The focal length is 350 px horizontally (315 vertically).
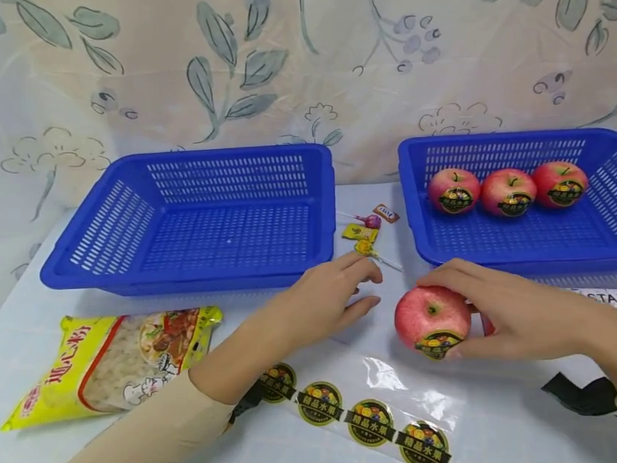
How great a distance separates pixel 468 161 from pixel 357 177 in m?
0.20

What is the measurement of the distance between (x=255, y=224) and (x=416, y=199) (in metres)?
0.28

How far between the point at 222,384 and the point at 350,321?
0.14 metres

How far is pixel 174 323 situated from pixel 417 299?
298mm

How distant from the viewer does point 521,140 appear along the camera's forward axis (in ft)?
1.77

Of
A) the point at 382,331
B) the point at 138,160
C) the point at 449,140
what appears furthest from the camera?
the point at 138,160

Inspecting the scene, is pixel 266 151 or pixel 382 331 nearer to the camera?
pixel 382 331

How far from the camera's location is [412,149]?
0.52 metres

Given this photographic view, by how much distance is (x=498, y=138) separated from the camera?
54.3 cm

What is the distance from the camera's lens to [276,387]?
413mm

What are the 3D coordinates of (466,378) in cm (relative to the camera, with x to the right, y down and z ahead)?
(18.2, 18.8, 38.1)

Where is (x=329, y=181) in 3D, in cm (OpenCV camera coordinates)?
(3.1, -7.8, 49.6)

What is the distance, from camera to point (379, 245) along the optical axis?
1.755 feet

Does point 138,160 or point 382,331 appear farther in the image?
point 138,160

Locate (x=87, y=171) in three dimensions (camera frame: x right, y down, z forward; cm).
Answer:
(-35.5, -10.8, 62.6)

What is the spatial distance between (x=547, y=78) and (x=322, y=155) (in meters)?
0.34

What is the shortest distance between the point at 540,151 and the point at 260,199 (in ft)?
1.58

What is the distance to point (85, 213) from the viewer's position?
0.52m

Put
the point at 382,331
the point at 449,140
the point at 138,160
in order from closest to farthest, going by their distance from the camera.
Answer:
the point at 382,331 → the point at 449,140 → the point at 138,160

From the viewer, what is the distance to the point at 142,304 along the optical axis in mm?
533

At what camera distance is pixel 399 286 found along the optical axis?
0.48 m

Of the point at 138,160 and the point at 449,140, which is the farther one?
the point at 138,160

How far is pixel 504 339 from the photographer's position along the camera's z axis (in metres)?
0.29
